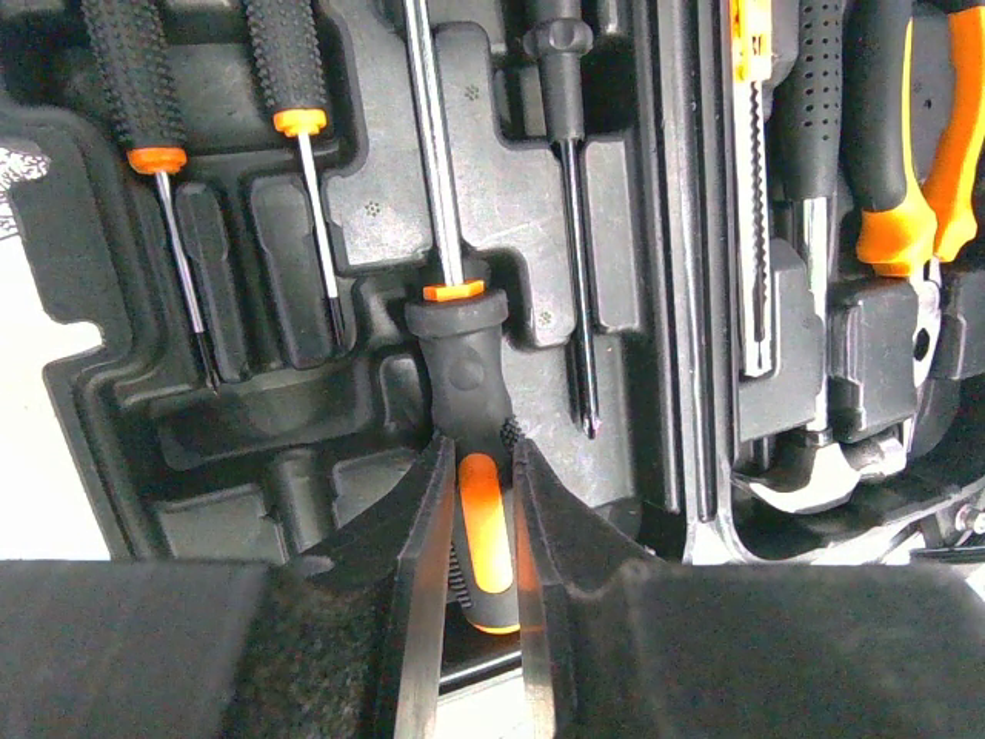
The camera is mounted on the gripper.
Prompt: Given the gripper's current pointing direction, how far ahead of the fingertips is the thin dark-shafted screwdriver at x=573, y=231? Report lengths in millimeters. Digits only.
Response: 45

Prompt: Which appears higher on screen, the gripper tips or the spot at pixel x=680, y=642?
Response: the gripper tips

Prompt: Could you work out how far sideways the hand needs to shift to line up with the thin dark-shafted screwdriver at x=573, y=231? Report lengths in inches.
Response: right: 0.9

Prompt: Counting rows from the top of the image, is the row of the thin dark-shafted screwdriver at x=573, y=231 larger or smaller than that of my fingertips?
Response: smaller

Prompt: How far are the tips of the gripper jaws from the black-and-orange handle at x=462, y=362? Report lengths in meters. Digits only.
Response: 0.024

